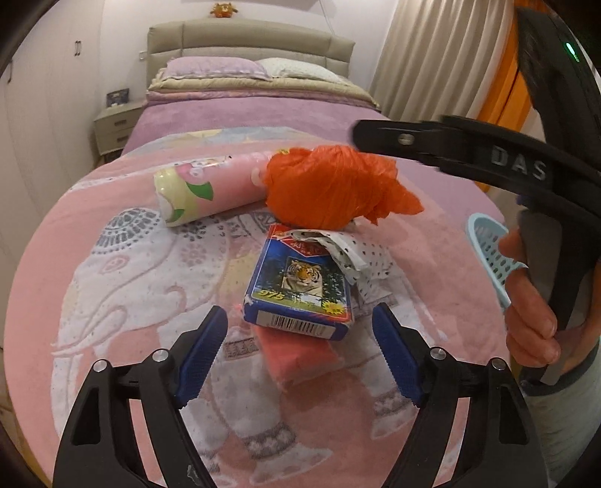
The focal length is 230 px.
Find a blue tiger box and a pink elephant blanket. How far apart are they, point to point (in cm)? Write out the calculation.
Blue tiger box: pixel (296, 293), depth ≈ 12.3 cm
Pink elephant blanket: pixel (112, 285), depth ≈ 13.5 cm
Difference in the image plane ≈ 14.5 cm
Depth difference = 13.5 - 12.3 = 1.2 cm
Straight-line distance = √(difference in the image plane² + depth difference²) = √(14.5² + 1.2²) = 14.5 cm
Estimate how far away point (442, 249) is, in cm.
23.7
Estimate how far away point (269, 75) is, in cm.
119.1
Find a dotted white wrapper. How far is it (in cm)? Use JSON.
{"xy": [353, 255], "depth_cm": 14.2}
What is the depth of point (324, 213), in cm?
16.2
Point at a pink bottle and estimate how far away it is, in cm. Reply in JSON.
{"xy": [203, 192], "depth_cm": 16.2}
